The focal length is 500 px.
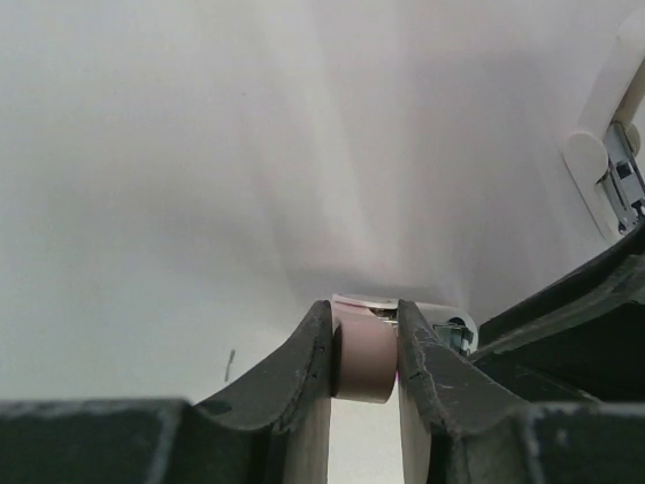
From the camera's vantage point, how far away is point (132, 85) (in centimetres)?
21.2

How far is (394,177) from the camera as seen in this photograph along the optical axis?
226 millimetres

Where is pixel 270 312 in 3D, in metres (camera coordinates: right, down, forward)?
(-0.020, 0.029, 0.204)

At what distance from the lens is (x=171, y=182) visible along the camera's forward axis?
20.7cm

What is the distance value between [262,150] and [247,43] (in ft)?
0.163

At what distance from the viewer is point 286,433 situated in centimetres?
7.1

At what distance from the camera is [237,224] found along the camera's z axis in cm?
20.9

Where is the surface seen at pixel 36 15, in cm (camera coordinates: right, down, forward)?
(-11.3, -9.0, 21.1)

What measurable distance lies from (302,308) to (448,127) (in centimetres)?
11.2

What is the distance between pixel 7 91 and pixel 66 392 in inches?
4.58

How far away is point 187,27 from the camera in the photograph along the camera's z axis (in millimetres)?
222

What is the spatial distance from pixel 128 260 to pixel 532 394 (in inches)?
6.12

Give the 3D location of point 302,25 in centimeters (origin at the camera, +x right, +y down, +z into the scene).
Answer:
(-0.8, -9.9, 23.3)

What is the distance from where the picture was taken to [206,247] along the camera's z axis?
20.4 cm

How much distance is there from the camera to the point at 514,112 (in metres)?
0.246

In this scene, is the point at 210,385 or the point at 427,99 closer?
the point at 210,385

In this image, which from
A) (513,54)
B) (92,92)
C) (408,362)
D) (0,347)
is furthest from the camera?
(513,54)

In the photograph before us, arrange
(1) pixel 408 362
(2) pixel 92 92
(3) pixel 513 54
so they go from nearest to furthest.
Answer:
(1) pixel 408 362 → (2) pixel 92 92 → (3) pixel 513 54

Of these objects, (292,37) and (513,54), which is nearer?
(292,37)

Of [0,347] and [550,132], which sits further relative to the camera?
[550,132]

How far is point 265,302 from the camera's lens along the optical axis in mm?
204

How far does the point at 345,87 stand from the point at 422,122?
0.130ft

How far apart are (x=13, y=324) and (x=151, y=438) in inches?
7.06
